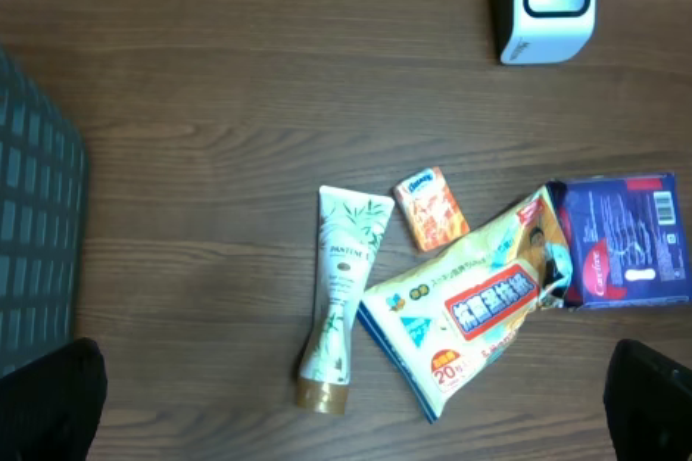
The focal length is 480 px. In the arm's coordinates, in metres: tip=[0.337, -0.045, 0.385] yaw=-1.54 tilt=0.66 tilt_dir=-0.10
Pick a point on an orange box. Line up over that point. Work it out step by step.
Orange box: at (424, 196)
Where the gripper would land: (302, 306)
Offset right in the picture ≈ 0.118 m
Offset up in the picture ≈ 0.110 m
Picture right, in the arm's axes = (cos(yaw), sin(yaw)) = (cos(-1.54), sin(-1.54)) = (0.031, -1.000)
Picture up, in the arm's axes = (-sin(yaw), cos(yaw)) = (1.000, 0.031)
Move = offset right × picture right + offset up × picture up = 0.118 × (0.031, -1.000) + 0.110 × (1.000, 0.031) = (0.114, -0.115) m
New position = tip + move = (0.337, -0.045) + (0.114, -0.115) = (0.451, -0.160) m
Distance to move = √(0.114² + (-0.115)²) = 0.162 m
Already lined up (within 0.02 m)? 0.162 ≥ 0.02, so no
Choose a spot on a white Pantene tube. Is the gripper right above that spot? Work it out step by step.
White Pantene tube: at (352, 211)
Where the gripper would land: (302, 306)
Offset right in the picture ≈ 0.047 m
Offset up in the picture ≈ 0.095 m
Picture right, in the arm's axes = (cos(yaw), sin(yaw)) = (cos(-1.54), sin(-1.54)) = (0.031, -1.000)
Picture up, in the arm's axes = (-sin(yaw), cos(yaw)) = (1.000, 0.031)
Move = offset right × picture right + offset up × picture up = 0.047 × (0.031, -1.000) + 0.095 × (1.000, 0.031) = (0.096, -0.044) m
New position = tip + move = (0.337, -0.045) + (0.096, -0.044) = (0.433, -0.089) m
Distance to move = √(0.096² + (-0.044)²) = 0.106 m
Lined up (within 0.02 m)? 0.106 ≥ 0.02, so no
